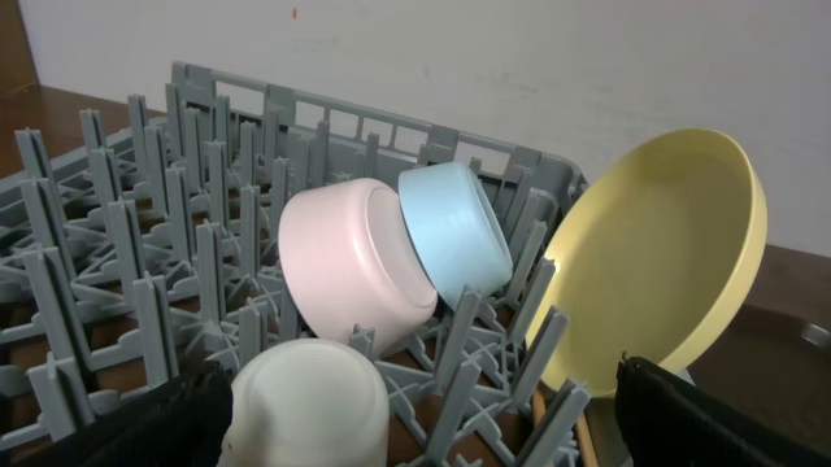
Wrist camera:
Q: How far is the cup located at (455, 228) from the end effector fingertips?
A: 18.5 cm
Q: What forward distance along the approach axis separates the fingertips from the yellow plate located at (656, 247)?
A: 17.0 cm
Q: What direction, left or right, puts the gripper in line with the yellow plate?
A: right
